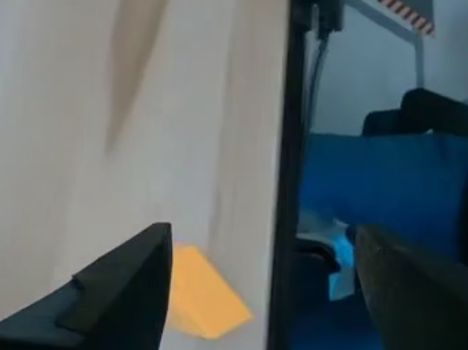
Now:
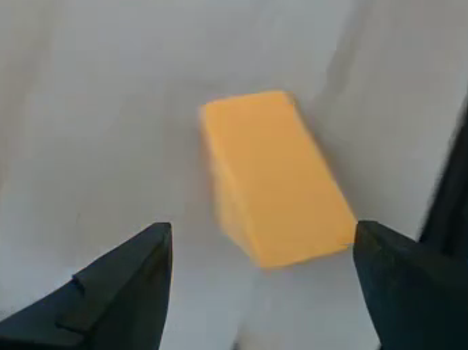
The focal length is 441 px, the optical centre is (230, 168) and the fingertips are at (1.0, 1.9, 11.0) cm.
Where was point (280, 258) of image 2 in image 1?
[216, 331]
